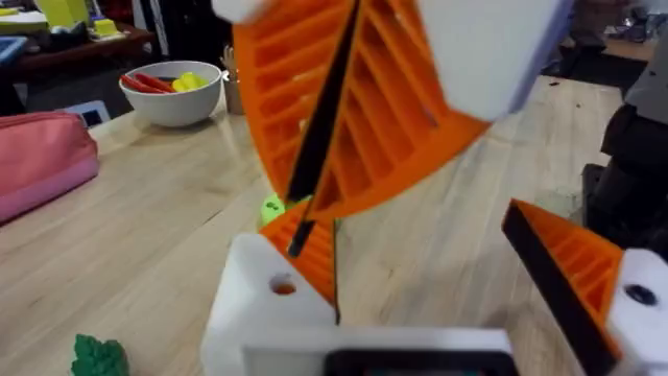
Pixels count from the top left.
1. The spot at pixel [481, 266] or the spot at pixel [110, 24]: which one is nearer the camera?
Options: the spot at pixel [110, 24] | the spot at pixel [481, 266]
the spot at pixel [481, 266]
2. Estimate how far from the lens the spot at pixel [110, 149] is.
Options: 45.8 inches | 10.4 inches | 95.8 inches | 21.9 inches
21.9 inches
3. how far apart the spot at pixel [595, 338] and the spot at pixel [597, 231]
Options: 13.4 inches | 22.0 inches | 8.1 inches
13.4 inches
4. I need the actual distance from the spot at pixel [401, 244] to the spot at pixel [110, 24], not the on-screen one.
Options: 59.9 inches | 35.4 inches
59.9 inches
